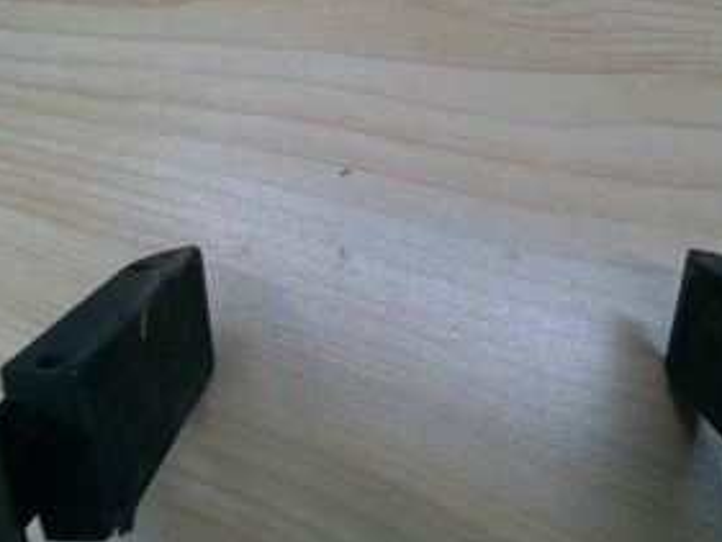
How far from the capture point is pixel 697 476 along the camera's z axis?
90 mm

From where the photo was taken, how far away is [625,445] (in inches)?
3.65

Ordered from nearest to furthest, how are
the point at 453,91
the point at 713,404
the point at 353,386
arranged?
the point at 713,404 → the point at 353,386 → the point at 453,91

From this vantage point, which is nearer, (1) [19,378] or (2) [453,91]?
(1) [19,378]

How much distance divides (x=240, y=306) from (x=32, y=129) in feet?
0.220

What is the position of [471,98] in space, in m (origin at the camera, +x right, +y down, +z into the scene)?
(0.026, -0.040, 0.127)

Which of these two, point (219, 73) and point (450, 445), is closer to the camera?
point (450, 445)

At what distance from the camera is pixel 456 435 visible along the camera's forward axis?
9.5 centimetres

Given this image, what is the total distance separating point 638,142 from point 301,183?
2.93 inches

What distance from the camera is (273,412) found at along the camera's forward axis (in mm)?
99

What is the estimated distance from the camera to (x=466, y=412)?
0.317 ft

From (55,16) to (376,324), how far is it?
11.7cm

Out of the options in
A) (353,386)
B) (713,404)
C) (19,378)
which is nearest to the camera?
(19,378)

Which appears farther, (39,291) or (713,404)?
(39,291)

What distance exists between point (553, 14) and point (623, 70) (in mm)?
24

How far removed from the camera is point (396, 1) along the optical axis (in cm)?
14.2

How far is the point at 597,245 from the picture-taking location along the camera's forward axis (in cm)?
10.9

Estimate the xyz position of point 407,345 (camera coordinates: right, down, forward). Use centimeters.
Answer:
(0.9, 1.4, 10.2)

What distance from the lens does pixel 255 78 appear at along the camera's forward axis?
132 mm

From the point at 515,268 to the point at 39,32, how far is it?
0.425 feet

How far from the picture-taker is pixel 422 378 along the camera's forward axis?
10.0cm

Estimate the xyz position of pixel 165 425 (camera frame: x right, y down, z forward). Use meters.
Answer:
(-0.025, 0.020, 0.075)

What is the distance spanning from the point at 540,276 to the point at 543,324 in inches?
0.40
